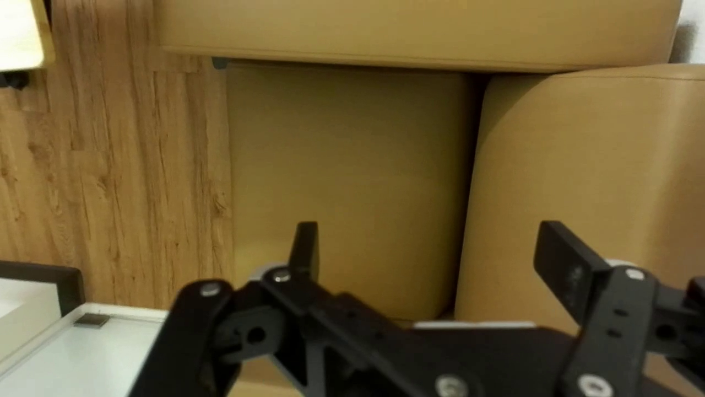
So which is further, the point at [134, 277] or the point at [608, 299]? -> the point at [134, 277]
Is the point at [368, 42] less than 9 inches away from where the picture was taken? (Y/N) -> N
how far away is the point at [541, 189] from the point at [368, 42] -> 12.1 inches
What is the distance between the camera and the point at [193, 198]? -> 55.1 inches
